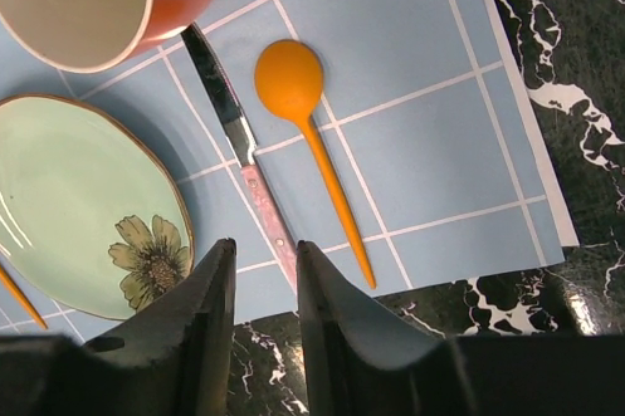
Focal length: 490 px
With the spoon at (x=288, y=76) as the goal, is the required motion of the pale green flower-printed plate at (x=84, y=211) to the left or to the right in the image?
right

Moving the gripper 25 centimetres ahead, are its fingertips left short of the spoon at (x=288, y=76)? Answer yes or no.
no

To put the spoon at (x=288, y=76) at the pale green flower-printed plate at (x=84, y=211), which way in the frame must it move? Answer with up or down.
down

